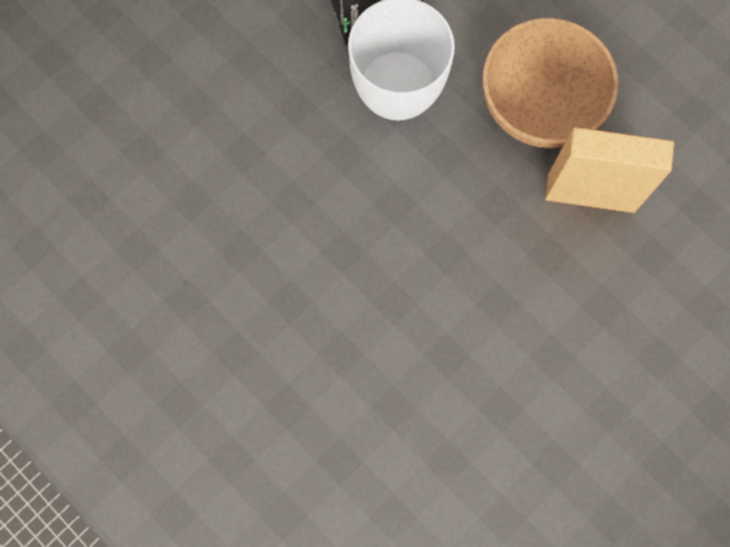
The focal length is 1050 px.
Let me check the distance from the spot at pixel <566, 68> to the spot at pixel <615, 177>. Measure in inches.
5
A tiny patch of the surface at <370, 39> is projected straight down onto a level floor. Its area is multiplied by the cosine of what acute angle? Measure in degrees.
82
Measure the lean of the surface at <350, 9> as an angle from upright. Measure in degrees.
0
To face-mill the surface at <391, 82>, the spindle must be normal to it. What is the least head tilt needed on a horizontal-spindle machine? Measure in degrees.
90
